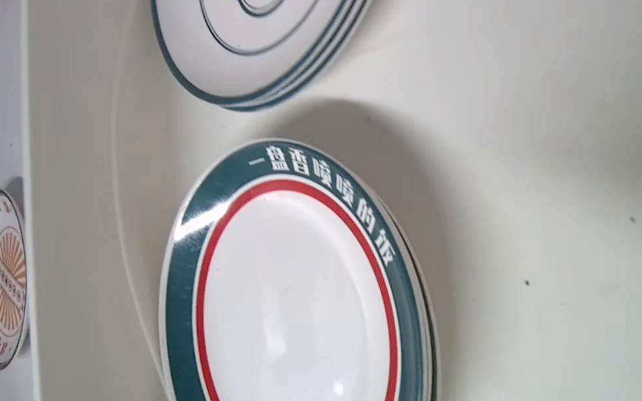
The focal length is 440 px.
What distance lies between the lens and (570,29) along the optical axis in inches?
6.06

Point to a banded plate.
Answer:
[297,317]

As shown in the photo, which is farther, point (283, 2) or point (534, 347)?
point (283, 2)

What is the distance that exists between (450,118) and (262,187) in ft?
0.329

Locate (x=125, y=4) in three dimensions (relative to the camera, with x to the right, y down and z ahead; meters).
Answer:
(-0.120, -0.115, 0.296)

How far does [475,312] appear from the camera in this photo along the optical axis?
17.6cm

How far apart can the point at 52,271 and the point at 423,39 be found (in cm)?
22.1

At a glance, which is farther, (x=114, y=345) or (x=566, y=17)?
(x=114, y=345)

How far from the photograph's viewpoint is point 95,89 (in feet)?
0.916

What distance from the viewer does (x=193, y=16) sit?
0.280 meters

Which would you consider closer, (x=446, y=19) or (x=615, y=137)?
(x=615, y=137)

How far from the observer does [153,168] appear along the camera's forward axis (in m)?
0.294

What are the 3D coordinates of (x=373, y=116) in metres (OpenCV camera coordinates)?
(0.026, -0.038, 0.212)

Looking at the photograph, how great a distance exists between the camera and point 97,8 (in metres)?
0.285

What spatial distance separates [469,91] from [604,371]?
0.364 ft

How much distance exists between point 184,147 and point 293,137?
95 millimetres

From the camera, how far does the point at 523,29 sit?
0.165 metres

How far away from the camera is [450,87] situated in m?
0.185
